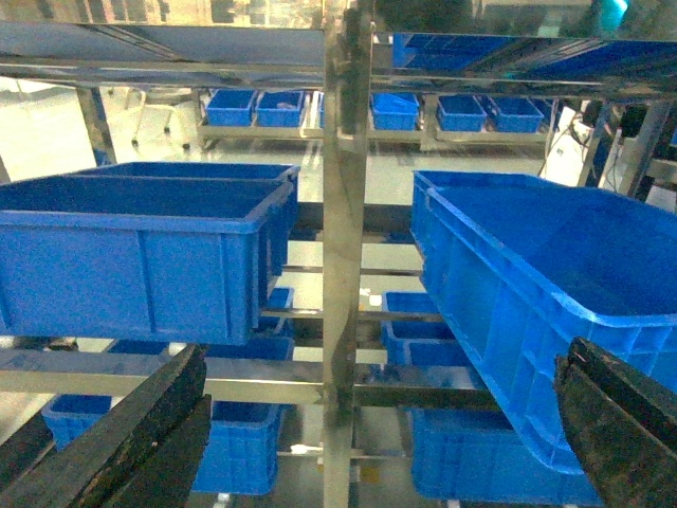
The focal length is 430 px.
depth excess of the point at (555, 333) over the point at (608, 421) ... 28 cm
the point at (533, 49) distance to camera ... 45 cm
camera-to-shelf @ (347, 211) distance ... 41 cm
measured depth of the point at (60, 397) ... 82 cm
the point at (195, 458) distance from lens ... 9 cm
the point at (452, 308) distance from viewpoint ... 62 cm
the point at (555, 333)–the point at (608, 421) distance ... 31 cm
